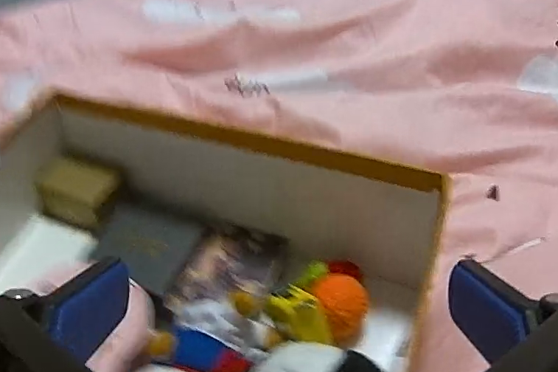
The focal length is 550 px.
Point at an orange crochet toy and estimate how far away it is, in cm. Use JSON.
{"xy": [341, 295], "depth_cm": 33.1}
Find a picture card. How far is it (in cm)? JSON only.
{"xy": [234, 258], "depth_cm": 37.8}
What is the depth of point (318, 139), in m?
0.501
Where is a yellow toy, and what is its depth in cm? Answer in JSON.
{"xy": [301, 311], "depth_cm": 30.8}
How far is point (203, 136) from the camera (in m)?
0.365
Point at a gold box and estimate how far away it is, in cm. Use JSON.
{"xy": [74, 184], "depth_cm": 38.9}
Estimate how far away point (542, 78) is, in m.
0.598
